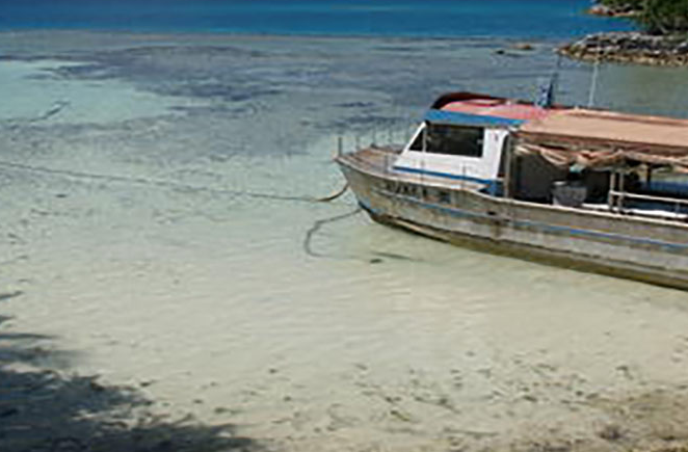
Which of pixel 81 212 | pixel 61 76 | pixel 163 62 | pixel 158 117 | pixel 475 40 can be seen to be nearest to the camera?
pixel 81 212

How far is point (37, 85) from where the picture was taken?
3977 cm

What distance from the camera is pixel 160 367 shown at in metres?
10.9

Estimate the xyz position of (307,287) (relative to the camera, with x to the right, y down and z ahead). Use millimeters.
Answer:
(-512, 840, 13936)

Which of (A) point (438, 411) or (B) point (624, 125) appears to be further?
(B) point (624, 125)

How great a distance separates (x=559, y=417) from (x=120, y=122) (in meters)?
21.5

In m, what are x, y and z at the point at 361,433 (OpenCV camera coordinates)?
(0.15, 1.93, 9.54)

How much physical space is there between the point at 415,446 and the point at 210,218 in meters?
8.97

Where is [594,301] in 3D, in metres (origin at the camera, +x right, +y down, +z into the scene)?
(3.30, 1.00, 13.87)

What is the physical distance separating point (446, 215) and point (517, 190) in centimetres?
112

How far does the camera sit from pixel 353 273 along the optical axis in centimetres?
1472

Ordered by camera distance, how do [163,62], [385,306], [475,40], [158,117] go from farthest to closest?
[475,40] > [163,62] > [158,117] > [385,306]

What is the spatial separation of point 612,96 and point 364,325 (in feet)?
95.3

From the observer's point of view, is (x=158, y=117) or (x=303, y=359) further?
(x=158, y=117)

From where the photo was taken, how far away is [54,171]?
2126 centimetres

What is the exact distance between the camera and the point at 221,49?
62.5 metres

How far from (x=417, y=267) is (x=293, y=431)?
6.02 meters

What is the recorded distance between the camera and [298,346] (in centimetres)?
1172

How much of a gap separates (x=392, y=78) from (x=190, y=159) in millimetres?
23314

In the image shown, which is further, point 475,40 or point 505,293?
point 475,40

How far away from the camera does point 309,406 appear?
10049 mm

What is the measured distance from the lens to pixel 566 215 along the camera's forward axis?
48.4 ft

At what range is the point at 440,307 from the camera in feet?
44.4
